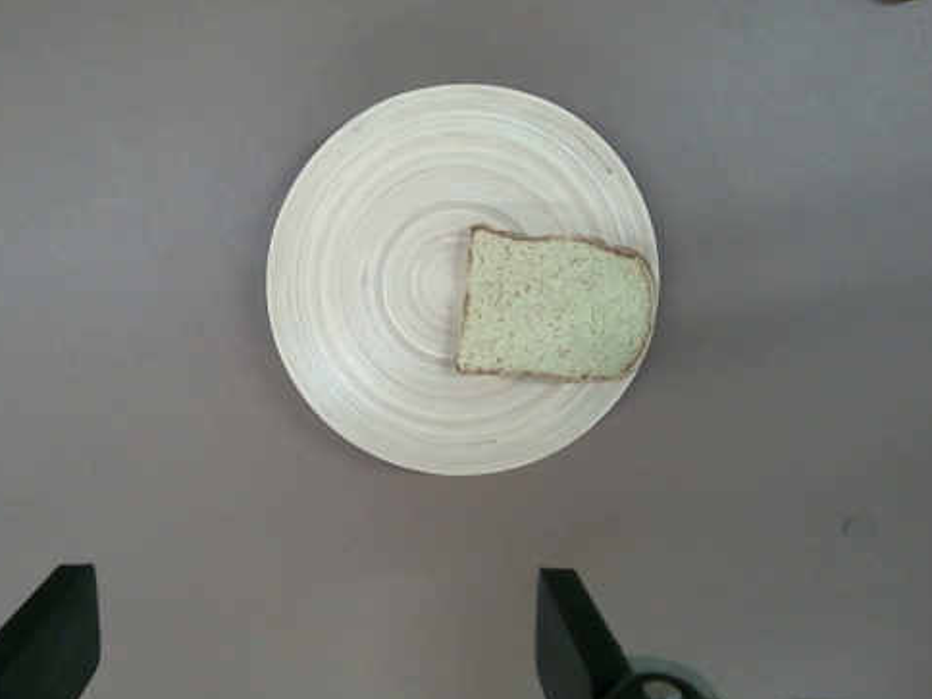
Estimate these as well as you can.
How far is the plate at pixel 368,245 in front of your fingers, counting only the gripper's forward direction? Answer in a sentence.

Only counting the approach direction, the plate at pixel 368,245 is forward of the fingertip plane by 439 millimetres.

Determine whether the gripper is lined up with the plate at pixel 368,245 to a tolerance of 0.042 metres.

No.

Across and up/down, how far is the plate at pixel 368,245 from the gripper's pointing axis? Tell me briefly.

Go 13 millimetres right and 91 millimetres up.

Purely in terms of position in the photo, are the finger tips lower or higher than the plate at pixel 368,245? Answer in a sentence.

In the photo, the finger tips appear lower than the plate at pixel 368,245.

